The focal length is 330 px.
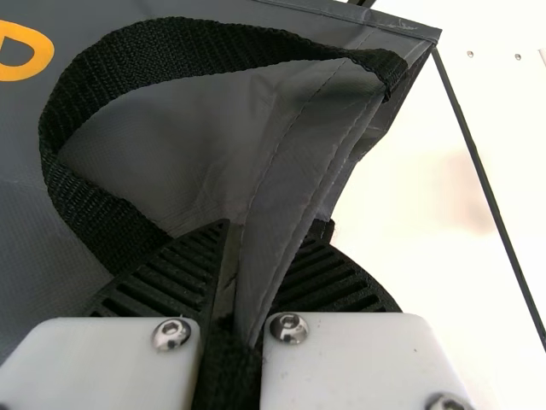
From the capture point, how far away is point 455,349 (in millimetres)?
390

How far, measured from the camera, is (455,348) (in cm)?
39.0

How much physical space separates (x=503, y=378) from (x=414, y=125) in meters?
0.339

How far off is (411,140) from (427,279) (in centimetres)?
18.6

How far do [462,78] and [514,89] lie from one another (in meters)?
0.127

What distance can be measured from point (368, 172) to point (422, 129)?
5.02 inches

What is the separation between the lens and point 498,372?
0.404m

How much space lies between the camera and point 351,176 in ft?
1.317

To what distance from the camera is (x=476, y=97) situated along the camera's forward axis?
0.537 metres

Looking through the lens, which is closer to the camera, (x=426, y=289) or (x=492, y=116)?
(x=426, y=289)

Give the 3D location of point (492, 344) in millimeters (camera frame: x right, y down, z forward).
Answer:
(275, 181, 412)

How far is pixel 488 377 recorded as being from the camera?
0.397 meters

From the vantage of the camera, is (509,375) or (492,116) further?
(492,116)

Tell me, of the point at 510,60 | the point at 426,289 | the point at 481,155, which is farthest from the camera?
the point at 510,60

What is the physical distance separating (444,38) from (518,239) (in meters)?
0.341

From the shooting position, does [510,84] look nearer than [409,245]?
No

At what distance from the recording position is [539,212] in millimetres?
516

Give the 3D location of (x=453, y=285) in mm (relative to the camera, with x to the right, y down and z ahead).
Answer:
(226, 107, 413)

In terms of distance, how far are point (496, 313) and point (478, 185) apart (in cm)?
17.7

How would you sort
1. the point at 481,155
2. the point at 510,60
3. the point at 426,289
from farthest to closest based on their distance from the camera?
the point at 510,60, the point at 481,155, the point at 426,289

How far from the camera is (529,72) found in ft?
2.028

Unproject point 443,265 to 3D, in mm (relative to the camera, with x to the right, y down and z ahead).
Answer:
(214, 82, 416)

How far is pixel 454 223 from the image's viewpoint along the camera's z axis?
1.448 ft
